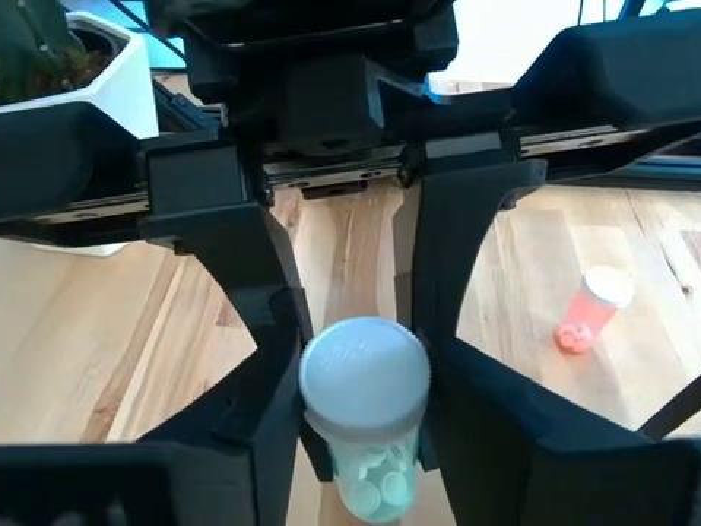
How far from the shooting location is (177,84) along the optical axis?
54.4cm

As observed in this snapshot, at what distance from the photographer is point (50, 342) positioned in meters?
0.314

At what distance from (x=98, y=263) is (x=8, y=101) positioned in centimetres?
13.0

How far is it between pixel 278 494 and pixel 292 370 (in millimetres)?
21

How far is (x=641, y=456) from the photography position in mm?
43

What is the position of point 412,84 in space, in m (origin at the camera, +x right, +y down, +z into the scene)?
(0.015, -0.045, 0.119)

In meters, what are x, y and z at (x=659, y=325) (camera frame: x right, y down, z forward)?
(0.215, 0.043, 0.341)

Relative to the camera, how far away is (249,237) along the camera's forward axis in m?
0.113

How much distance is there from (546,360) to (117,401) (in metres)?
0.279

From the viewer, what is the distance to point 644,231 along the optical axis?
40.5 cm

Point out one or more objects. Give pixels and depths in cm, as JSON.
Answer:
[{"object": "pink bottle", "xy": [589, 310], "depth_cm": 29.4}]

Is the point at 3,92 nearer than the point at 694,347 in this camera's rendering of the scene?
Yes

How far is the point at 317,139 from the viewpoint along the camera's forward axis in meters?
0.105

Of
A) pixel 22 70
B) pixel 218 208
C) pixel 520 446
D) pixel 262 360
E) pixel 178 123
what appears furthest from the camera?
pixel 178 123

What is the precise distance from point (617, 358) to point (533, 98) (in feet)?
0.848

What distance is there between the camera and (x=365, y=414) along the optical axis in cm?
8.4

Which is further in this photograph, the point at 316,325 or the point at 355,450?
the point at 316,325

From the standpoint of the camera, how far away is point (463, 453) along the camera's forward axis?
79 millimetres
